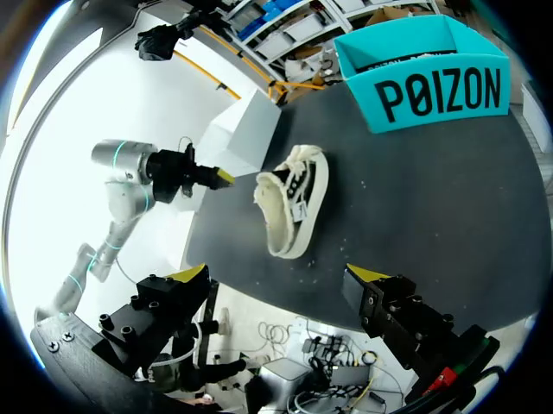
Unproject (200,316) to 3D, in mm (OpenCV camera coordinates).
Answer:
(-817, 1200, 1559)

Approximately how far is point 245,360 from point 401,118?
5.876 feet

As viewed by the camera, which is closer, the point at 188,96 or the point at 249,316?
the point at 249,316

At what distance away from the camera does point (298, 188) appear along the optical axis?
35.3cm

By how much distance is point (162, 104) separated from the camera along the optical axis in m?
1.321

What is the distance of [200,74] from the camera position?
1.565m

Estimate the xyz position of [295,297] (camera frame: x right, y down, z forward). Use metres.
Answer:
(0.036, 0.185, 0.328)

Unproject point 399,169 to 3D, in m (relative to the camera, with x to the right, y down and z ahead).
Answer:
(0.228, -0.066, 0.282)

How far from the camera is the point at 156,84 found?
1238 mm

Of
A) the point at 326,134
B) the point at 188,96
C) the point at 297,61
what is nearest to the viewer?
the point at 326,134

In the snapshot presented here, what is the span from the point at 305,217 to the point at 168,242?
1500 mm

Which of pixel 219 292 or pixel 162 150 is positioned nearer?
pixel 162 150

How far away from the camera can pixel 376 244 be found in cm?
26.9

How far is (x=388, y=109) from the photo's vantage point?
26.8 centimetres

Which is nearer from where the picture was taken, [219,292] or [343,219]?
[343,219]

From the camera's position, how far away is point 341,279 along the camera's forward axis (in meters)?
0.285

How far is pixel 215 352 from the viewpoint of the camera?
134.3cm

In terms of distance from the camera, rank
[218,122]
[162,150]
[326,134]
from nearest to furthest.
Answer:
[162,150], [326,134], [218,122]

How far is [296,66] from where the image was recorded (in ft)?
6.503

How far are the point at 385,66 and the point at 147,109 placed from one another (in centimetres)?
186.3

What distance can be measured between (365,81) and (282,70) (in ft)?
8.477

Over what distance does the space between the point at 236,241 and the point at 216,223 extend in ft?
0.541

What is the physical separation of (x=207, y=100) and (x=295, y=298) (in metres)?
2.063
